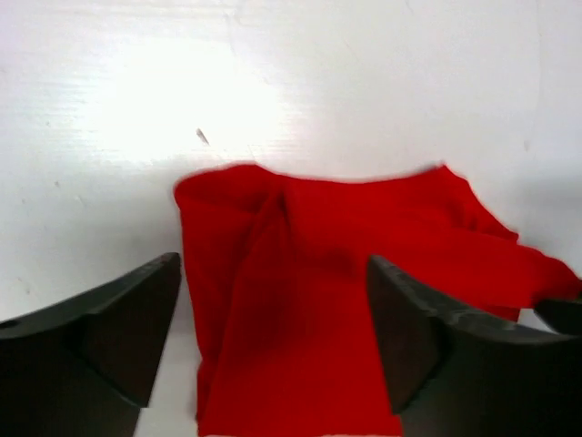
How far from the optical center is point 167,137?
0.222 meters

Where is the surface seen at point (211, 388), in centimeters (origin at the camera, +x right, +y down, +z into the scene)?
(-4.8, 10.9, 23.3)

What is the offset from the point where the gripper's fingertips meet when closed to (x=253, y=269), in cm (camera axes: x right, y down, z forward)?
(-1.4, 1.3, 7.8)

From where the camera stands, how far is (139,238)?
0.227m

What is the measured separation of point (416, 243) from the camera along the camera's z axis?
25.0 cm

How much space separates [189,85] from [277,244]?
11.3cm

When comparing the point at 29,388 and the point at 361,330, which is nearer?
the point at 29,388

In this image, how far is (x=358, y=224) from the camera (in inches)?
9.45

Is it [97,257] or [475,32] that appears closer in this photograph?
[97,257]

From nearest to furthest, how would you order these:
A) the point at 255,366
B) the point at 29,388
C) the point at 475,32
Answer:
the point at 29,388 < the point at 255,366 < the point at 475,32

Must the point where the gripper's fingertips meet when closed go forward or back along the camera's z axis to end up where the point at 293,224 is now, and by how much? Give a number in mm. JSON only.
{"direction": "forward", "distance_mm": 78}

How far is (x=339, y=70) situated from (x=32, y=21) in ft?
0.601

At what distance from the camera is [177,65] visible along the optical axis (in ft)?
0.711

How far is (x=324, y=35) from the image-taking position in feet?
0.778

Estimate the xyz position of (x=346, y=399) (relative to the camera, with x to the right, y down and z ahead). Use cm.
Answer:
(4.6, 13.0, 26.1)

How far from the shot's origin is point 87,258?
0.723 ft

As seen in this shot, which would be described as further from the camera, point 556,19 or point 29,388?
point 556,19

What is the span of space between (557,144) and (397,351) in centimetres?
30.1

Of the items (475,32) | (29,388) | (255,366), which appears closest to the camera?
(29,388)

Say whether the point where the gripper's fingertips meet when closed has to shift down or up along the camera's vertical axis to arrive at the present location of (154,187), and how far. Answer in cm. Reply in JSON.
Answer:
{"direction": "up", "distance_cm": 3.9}

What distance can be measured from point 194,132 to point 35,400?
183 millimetres

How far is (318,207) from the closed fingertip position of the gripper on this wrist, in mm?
93

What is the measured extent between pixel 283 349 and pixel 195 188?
0.398 ft

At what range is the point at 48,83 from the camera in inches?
7.90

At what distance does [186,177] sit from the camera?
22.6 cm

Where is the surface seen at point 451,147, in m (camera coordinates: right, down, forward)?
(0.130, -0.058, 0.277)
